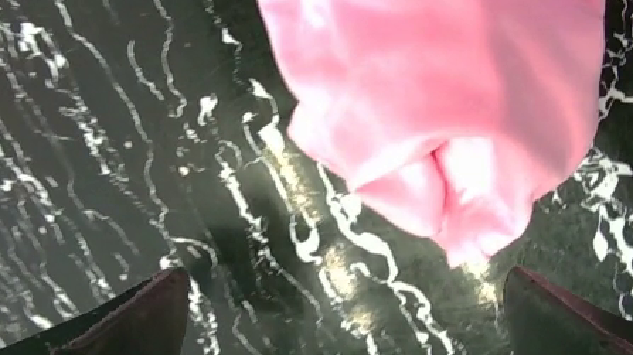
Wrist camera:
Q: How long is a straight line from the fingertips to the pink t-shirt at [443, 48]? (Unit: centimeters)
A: around 9.7 centimeters
